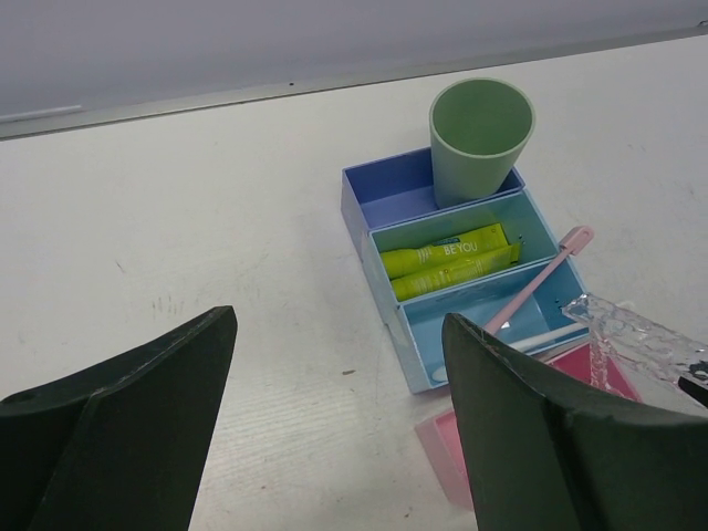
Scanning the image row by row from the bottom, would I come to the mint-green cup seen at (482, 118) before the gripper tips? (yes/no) No
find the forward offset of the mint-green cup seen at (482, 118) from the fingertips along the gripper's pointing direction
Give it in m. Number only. 0.292
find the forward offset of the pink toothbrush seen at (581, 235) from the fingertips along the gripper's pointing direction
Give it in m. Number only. 0.193
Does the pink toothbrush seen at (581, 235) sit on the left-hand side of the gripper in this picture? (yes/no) No
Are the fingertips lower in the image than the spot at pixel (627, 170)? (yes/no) Yes
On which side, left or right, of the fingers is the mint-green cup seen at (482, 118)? right
